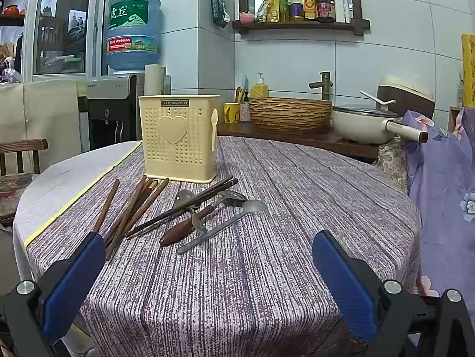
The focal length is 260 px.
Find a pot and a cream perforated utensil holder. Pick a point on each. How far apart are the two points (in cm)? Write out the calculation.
Pot: pixel (361, 124), depth ~ 78.1 cm
Cream perforated utensil holder: pixel (178, 124), depth ~ 43.9 cm
Gap in the image plane ~ 59.2 cm
Depth gap = 78.1 - 43.9 = 34.2 cm
Straight-line distance = sqrt(gap in the image plane**2 + depth gap**2) = sqrt(59.2**2 + 34.2**2) = 68.4 cm
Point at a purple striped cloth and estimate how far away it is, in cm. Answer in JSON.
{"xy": [229, 318], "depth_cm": 16.7}
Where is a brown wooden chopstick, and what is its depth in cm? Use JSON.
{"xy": [115, 184], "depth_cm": 42.9}
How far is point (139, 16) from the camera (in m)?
1.00
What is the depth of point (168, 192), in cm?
41.5
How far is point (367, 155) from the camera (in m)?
0.79
